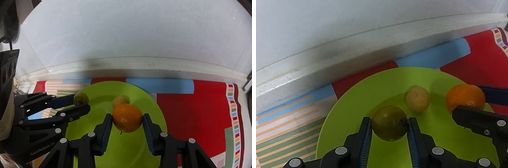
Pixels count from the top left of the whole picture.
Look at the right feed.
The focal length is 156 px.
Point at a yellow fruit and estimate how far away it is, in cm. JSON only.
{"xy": [417, 99], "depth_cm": 16.6}
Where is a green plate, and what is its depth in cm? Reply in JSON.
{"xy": [452, 136], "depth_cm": 16.5}
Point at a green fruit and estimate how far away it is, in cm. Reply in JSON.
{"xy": [388, 123], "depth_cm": 10.8}
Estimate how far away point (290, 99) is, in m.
0.15
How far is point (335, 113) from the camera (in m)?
0.15
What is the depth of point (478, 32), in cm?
28.6
